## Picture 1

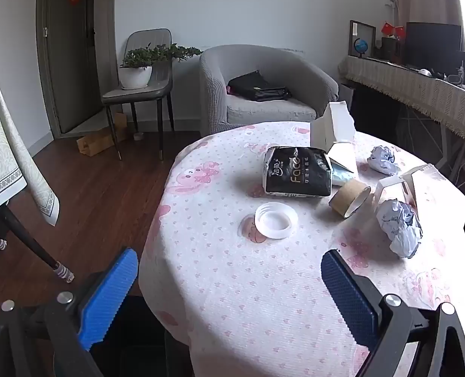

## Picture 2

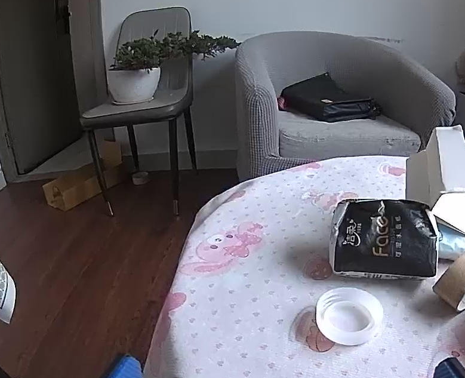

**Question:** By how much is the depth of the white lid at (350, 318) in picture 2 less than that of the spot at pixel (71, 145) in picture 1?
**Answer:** 142.1 cm

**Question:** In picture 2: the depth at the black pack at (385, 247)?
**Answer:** 22.6 cm

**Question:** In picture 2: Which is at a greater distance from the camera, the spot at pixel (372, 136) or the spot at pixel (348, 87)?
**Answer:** the spot at pixel (348, 87)

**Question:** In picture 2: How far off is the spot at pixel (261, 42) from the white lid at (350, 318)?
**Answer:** 136.1 cm

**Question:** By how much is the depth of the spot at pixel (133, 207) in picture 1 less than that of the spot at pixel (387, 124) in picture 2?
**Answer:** 18.0 cm

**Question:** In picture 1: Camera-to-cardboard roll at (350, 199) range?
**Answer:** 21.0 cm

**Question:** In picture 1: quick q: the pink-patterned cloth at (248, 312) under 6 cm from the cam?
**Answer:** no

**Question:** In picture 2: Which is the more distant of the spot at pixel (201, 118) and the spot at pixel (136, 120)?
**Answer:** the spot at pixel (201, 118)

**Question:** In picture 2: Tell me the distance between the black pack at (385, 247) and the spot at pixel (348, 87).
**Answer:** 137.0 cm

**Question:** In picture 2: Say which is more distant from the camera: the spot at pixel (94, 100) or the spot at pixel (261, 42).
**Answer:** the spot at pixel (94, 100)

